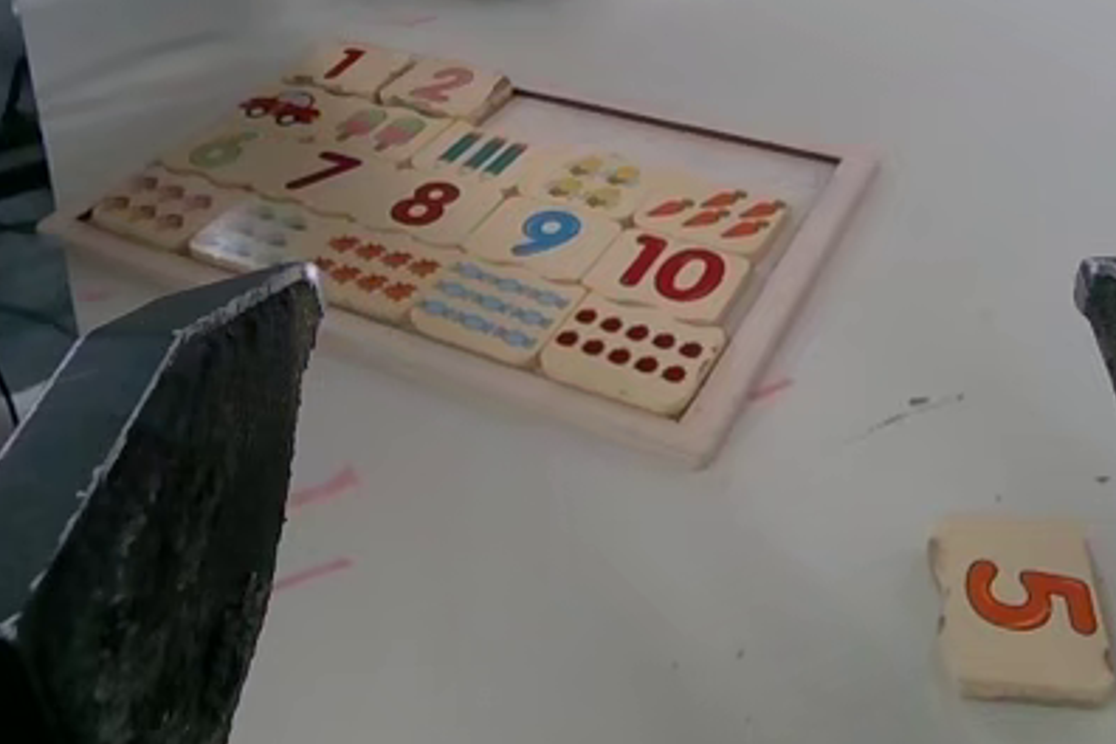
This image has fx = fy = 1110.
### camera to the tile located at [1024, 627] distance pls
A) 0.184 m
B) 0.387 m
A)

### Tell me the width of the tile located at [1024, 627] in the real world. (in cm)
2.7 cm.

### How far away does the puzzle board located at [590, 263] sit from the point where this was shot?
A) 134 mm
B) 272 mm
B)

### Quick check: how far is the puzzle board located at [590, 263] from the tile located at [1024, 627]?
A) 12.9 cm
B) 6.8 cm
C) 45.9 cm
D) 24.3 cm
A)

